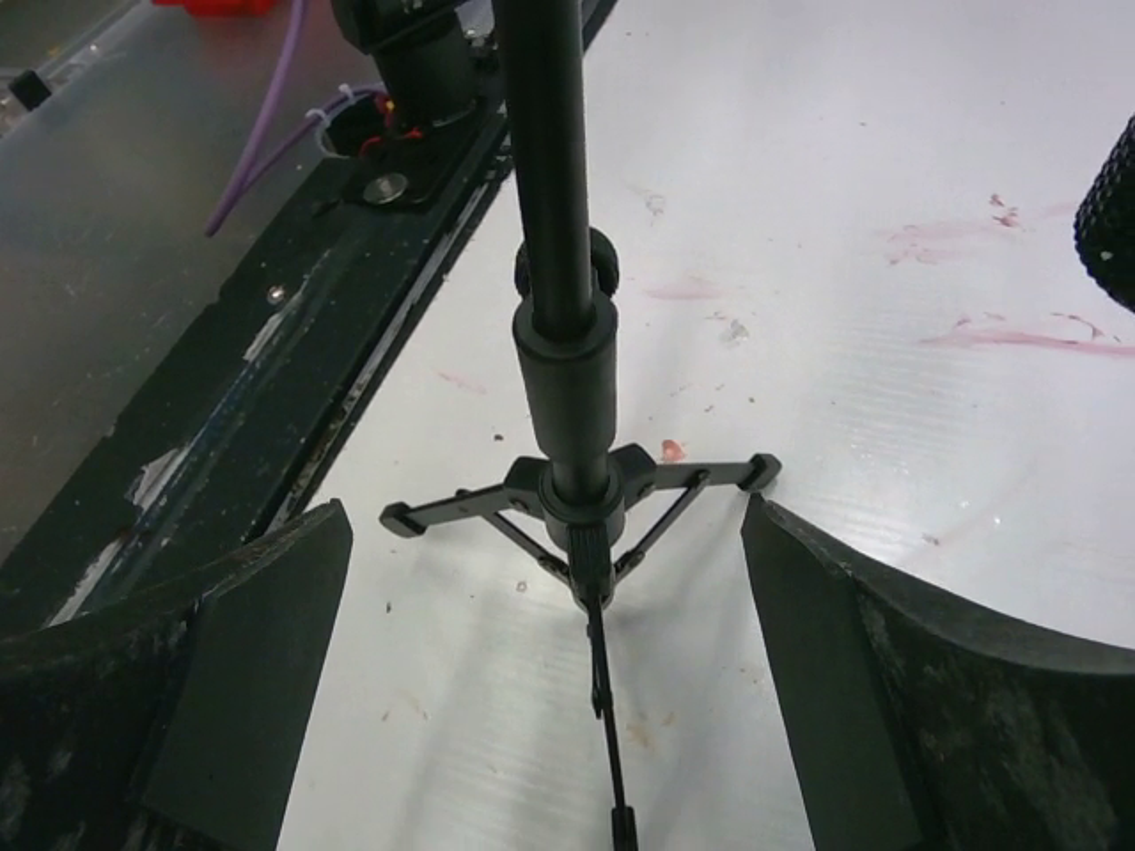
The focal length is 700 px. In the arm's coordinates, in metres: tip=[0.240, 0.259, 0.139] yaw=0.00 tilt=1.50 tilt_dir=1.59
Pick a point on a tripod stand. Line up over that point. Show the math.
Tripod stand: pixel (586, 488)
Where the gripper would land: (619, 687)
Offset right in the image ≈ 0.006 m, after correcting for the viewing angle (in raw pixels, the point is left of the landing spot)
Offset up in the image ≈ 0.019 m
Image right, in the arm's axes = (cos(yaw), sin(yaw)) = (cos(0.00), sin(0.00)) = (1.000, 0.000)
Image up, in the arm's axes = (-sin(yaw), cos(yaw)) = (0.000, 1.000)
Move = offset right × image right + offset up × image up = 0.006 × (1.000, 0.000) + 0.019 × (0.000, 1.000) = (0.006, 0.019) m
New position = tip + move = (0.240, 0.259) + (0.006, 0.019) = (0.246, 0.278) m
Length of the move = √(0.006² + 0.019²) = 0.01992 m
Lined up to begin with (within 0.02 m)? 0.01992 < 0.02, so yes
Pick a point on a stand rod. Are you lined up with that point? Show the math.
Stand rod: pixel (538, 31)
Where the gripper would land: (619, 687)
Offset right in the image ≈ 0.018 m, after correcting for the viewing angle (in raw pixels, the point is left of the landing spot)
Offset up in the image ≈ 0.016 m
Image right, in the arm's axes = (cos(yaw), sin(yaw)) = (cos(0.00), sin(0.00)) = (1.000, 0.000)
Image up, in the arm's axes = (-sin(yaw), cos(yaw)) = (0.000, 1.000)
Move = offset right × image right + offset up × image up = 0.018 × (1.000, 0.000) + 0.016 × (0.000, 1.000) = (0.018, 0.016) m
New position = tip + move = (0.240, 0.259) + (0.018, 0.016) = (0.258, 0.275) m
Length of the move = √(0.018² + 0.016²) = 0.024 m
Lined up (within 0.02 m)? 0.024 ≥ 0.02, so no
